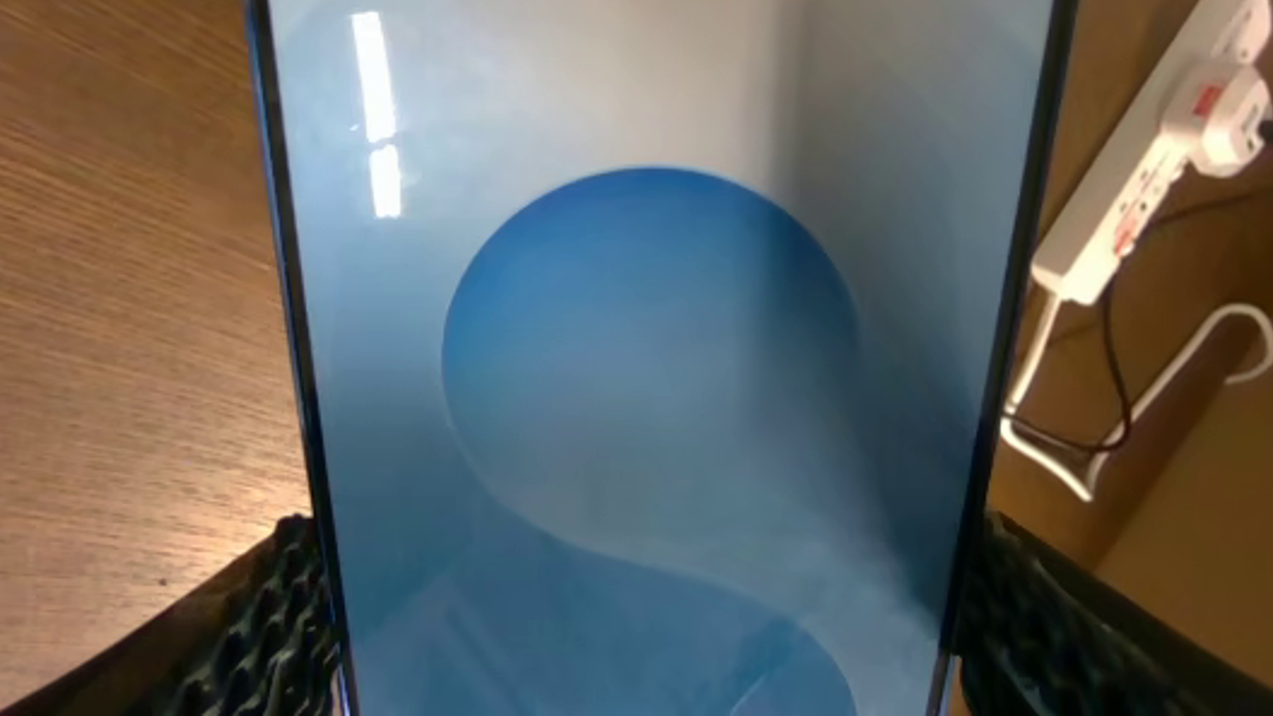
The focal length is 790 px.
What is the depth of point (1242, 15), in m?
0.45
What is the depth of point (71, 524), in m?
0.23
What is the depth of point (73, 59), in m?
0.19
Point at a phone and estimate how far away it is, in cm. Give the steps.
Position in the image: (661, 78)
Endpoints: (285, 283), (1023, 283)
Span in the image = 1023 − 285 = 738 px
True span ≈ 7.5 cm
Distance from the camera = focal length × true span ÷ span in the image = 790 × 7.5 ÷ 738 = 8.0 cm
